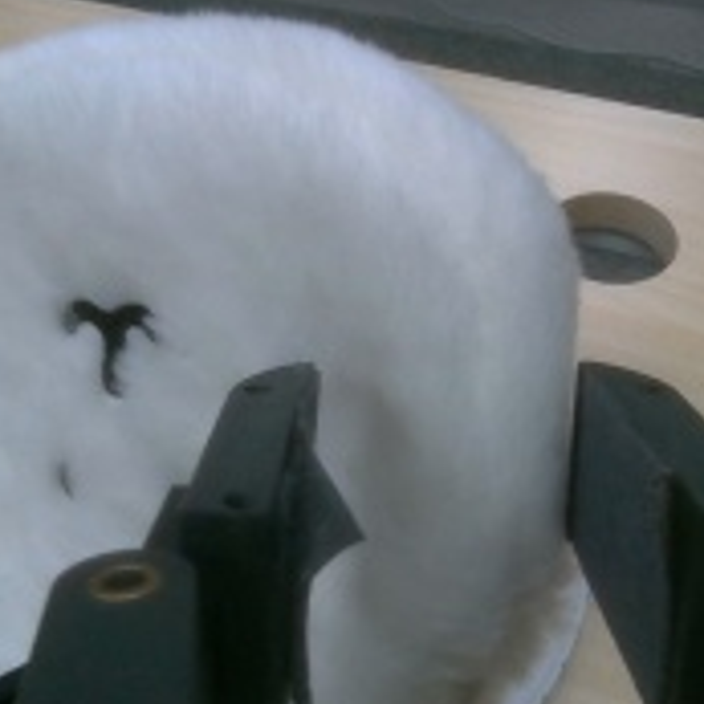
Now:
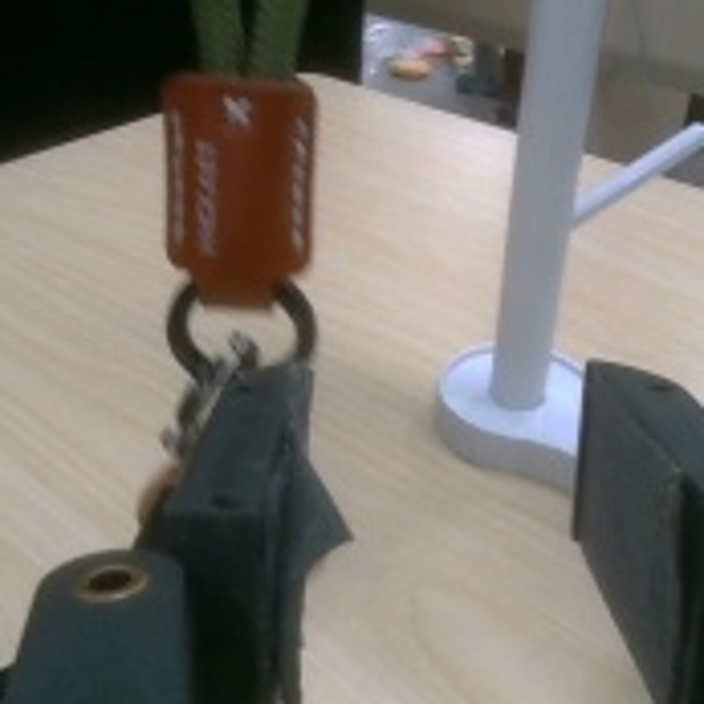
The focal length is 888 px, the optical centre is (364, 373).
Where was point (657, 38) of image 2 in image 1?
out of view
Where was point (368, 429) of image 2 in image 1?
out of view
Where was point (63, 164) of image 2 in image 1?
out of view
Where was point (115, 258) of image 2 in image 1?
out of view
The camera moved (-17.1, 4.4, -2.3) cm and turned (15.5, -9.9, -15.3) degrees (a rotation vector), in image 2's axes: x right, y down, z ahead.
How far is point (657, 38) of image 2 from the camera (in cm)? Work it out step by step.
In image 1: out of view, so can't triangulate
Depth by eye ≈ 159.7 cm
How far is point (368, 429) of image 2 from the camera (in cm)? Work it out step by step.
In image 1: out of view, so can't triangulate
Depth by eye ≈ 32.0 cm
